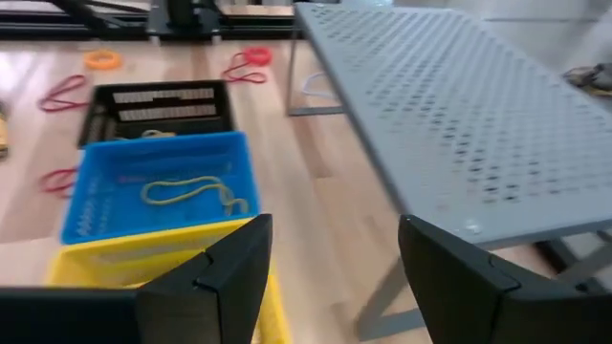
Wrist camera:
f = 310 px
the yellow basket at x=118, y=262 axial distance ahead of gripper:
108 mm
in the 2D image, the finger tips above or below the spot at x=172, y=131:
Below
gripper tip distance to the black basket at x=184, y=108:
360 mm
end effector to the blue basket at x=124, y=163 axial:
204 mm
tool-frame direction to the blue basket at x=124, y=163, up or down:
Down
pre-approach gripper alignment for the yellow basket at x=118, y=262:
Left by 160 mm; down by 97 mm
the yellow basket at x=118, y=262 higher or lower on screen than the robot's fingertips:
Lower
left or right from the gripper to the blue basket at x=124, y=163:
Left
